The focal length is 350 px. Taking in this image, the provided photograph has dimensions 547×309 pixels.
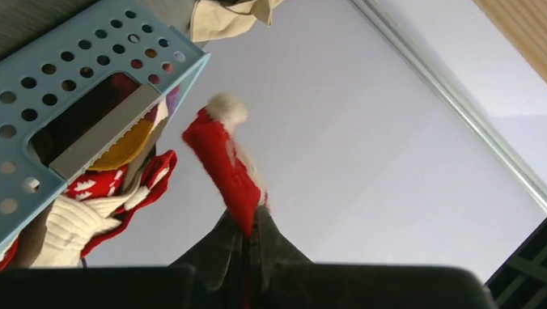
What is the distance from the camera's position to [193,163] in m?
0.77

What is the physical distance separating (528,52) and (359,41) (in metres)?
0.52

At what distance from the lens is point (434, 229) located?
894mm

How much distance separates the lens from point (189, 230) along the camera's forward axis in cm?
77.8

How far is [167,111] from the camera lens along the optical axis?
331mm

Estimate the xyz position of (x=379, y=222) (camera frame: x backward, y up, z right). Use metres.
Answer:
(-0.865, -0.165, 0.258)

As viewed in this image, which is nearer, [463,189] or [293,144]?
[293,144]

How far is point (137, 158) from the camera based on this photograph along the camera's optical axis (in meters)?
0.29

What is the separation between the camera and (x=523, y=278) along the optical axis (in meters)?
1.92

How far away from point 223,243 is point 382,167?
0.81m

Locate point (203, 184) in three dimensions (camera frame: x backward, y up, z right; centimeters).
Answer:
(-77.4, -6.6, -15.7)

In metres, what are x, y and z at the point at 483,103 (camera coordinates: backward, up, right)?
(-0.812, 0.114, 0.468)

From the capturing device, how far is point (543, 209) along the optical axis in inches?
37.35

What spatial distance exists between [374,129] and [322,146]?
0.430 feet

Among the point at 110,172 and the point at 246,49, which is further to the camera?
the point at 246,49

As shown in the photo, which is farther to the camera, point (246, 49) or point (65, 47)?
point (246, 49)

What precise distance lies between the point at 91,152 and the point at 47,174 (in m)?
0.03

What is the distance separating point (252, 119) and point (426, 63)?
0.42 metres

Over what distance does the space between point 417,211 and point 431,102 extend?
10.51 inches

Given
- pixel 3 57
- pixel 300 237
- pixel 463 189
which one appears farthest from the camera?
pixel 463 189

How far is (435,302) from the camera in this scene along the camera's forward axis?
0.107 ft

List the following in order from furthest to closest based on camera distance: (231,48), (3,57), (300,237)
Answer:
(300,237) → (231,48) → (3,57)

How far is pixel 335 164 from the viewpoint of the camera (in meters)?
0.83
